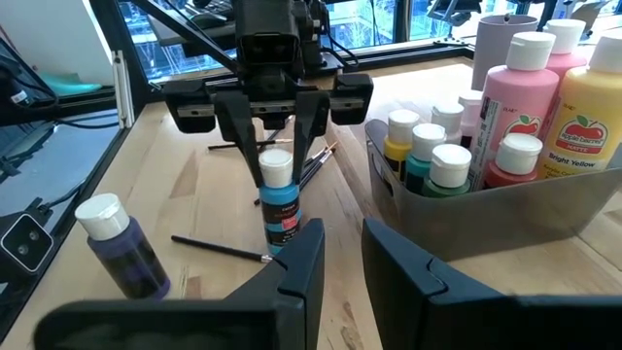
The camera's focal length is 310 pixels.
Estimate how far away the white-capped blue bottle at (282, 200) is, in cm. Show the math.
Real size: about 3.1 cm
Edge pixels: (262, 202), (299, 199)
Size in pixels = sqrt((299 - 262)^2 + (202 - 199)^2) = 37 px
Distance = focal length * real size / size in pixels = 310 * 3.1 / 37 = 26.0 cm
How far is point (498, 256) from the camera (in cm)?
27.7
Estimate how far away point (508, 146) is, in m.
0.24
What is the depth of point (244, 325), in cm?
3.4
